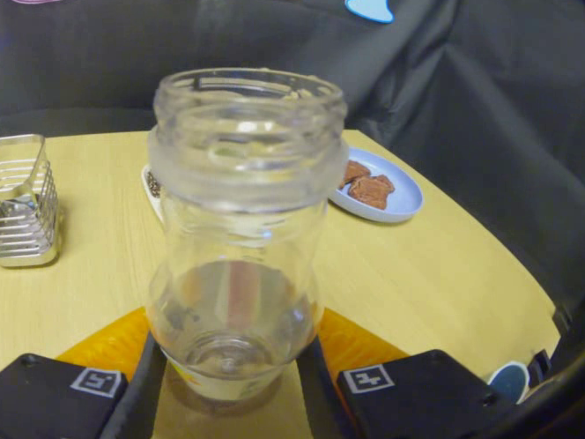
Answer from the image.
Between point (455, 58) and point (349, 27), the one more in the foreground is point (349, 27).
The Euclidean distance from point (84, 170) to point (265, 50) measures 0.424 m.
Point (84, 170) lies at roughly 0.284 m from the camera.
